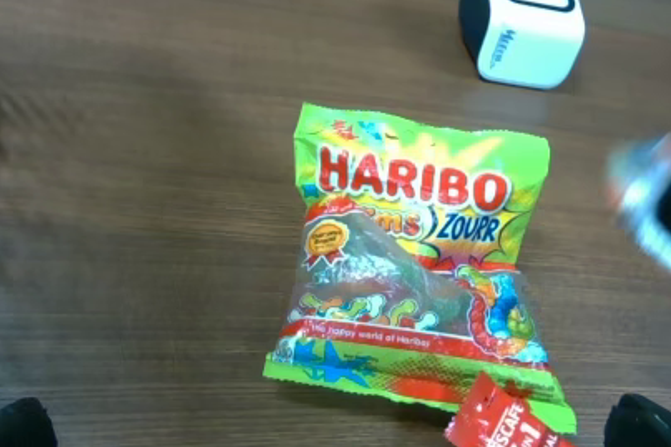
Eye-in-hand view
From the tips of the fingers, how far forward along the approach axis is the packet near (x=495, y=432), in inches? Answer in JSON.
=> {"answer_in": 3.7}
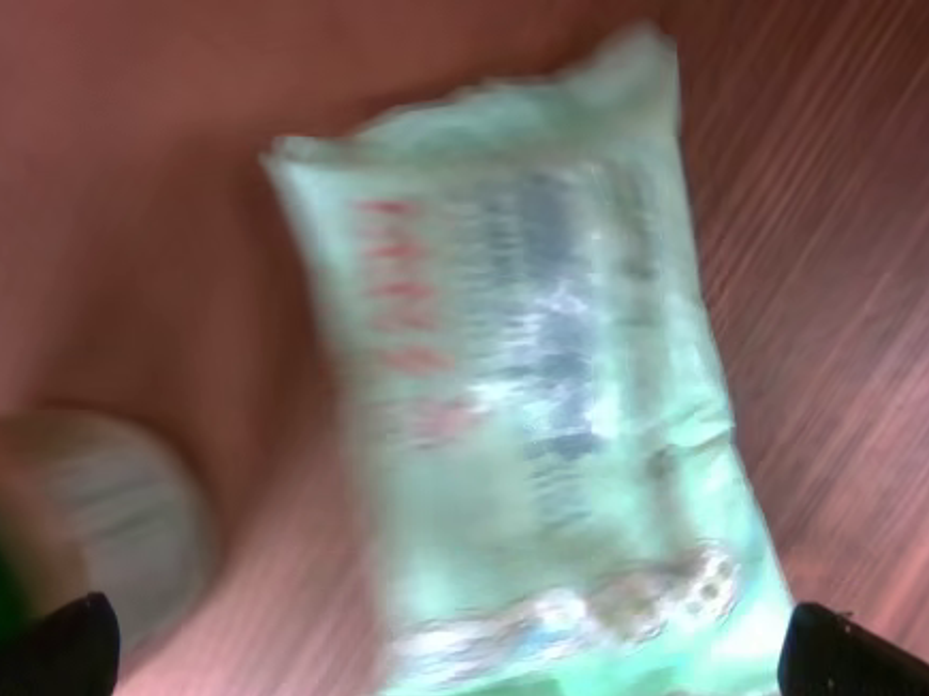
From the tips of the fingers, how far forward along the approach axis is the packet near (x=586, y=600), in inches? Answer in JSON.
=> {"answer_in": 1.8}
